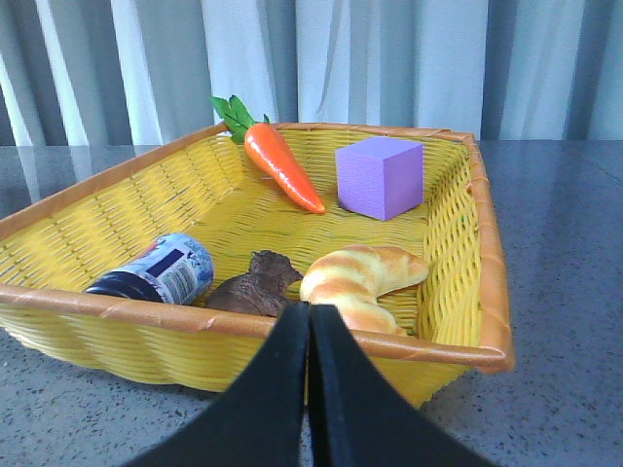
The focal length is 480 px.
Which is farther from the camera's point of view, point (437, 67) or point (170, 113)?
point (170, 113)

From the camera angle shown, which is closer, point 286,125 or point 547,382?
point 547,382

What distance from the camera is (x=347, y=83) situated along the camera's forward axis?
0.707 meters

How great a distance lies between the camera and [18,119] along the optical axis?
2.514ft

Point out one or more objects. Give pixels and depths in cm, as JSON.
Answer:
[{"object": "small jar", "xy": [157, 275], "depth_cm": 27.3}, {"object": "croissant", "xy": [359, 280], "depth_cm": 29.2}]

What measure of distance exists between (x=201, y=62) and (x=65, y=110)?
0.226 metres

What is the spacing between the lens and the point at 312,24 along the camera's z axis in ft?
2.226

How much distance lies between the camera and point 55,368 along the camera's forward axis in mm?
287

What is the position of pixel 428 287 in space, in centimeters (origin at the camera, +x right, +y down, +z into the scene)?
(8.0, 4.4, 32.0)

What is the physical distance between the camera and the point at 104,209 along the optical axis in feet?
1.181

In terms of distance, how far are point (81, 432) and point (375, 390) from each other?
0.226m

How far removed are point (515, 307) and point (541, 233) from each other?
0.436 ft

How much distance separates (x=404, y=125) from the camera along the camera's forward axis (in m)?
0.761

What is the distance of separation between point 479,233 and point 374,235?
0.466ft

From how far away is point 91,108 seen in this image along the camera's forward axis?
0.764 meters

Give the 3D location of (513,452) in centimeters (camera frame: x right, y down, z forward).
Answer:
(9.6, 10.8, 22.5)

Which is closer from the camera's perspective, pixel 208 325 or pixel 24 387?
pixel 208 325

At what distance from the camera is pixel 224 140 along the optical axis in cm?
53.7
